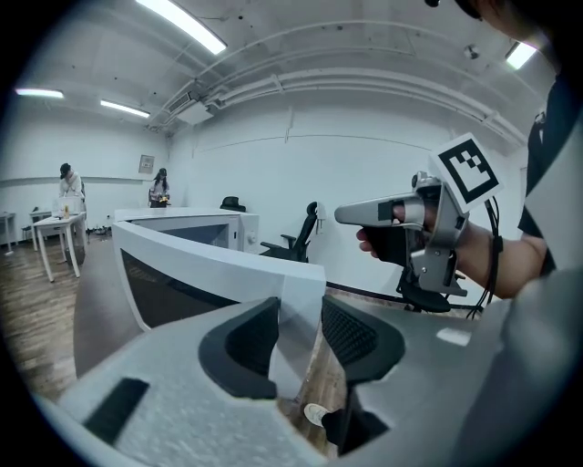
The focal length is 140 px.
> Calculate the distance from point 197,157 to point 185,258. Answer in m. Leave out the unit.
3.86
> Which is further off, point 225,182 or point 264,138?
point 225,182
> Estimate the camera's range to point 285,243. Answer in m. Leave out the unit.
2.10
> Would point 185,258 be more than 0.05m from the camera in this shot? Answer yes or no.
Yes
> Next: point 332,125 or point 288,293, which is closer to the camera?
point 288,293
> Tell me the distance from the camera to point 197,157. Answer in m. Leave out the unit.
2.66
